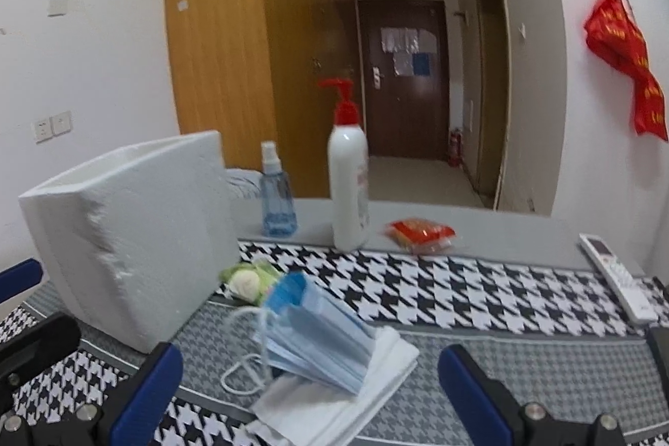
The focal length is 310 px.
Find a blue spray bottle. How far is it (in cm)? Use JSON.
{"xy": [279, 221], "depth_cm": 41.9}
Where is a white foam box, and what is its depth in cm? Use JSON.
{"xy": [133, 233], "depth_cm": 21.2}
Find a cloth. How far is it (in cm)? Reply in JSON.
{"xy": [307, 420], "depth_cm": 17.1}
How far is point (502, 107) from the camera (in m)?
2.01
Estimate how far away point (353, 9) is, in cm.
264.7
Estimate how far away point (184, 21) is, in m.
1.15
